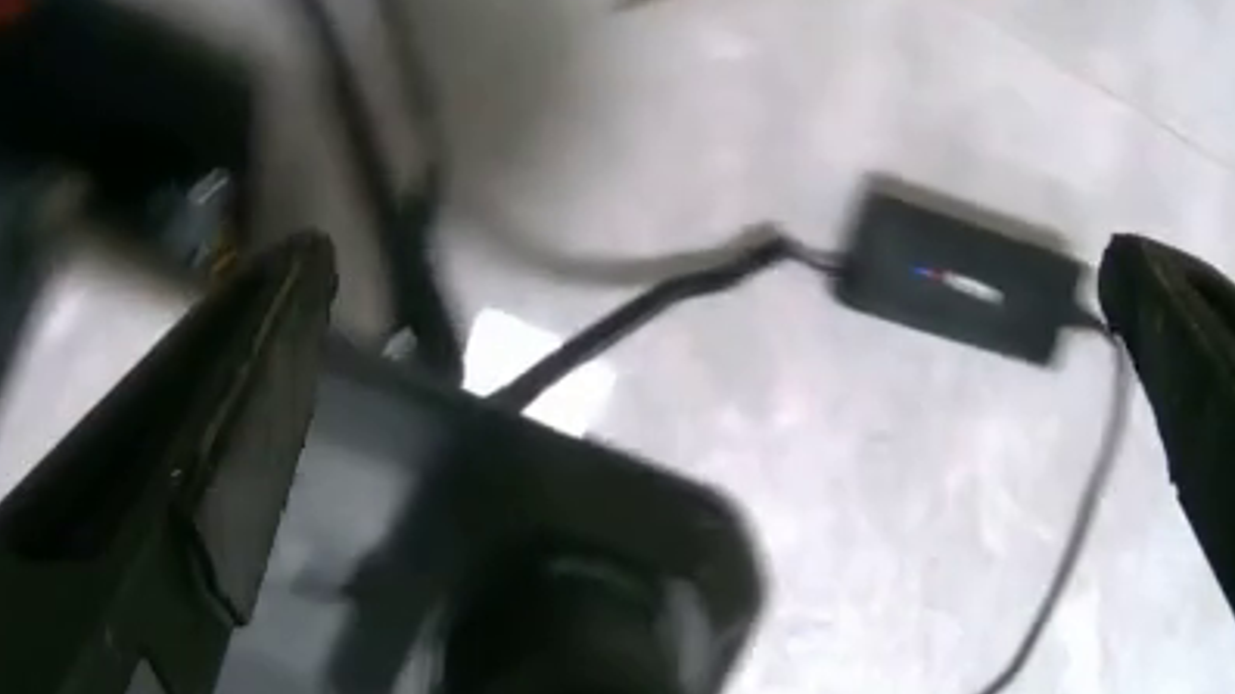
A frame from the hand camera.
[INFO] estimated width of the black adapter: 9.6 cm
